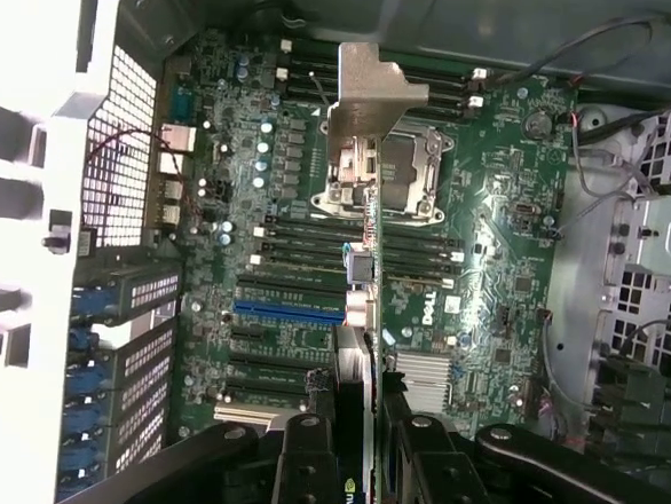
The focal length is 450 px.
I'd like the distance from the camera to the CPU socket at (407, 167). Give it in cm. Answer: 34.4 cm.
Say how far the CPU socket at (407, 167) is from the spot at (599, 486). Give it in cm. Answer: 28.0 cm.
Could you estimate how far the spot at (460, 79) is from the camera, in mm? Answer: 342 mm.
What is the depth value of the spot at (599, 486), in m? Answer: 0.086 m.
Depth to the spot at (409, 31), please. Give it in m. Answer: 0.314 m.
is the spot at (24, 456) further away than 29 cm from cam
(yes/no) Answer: Yes.
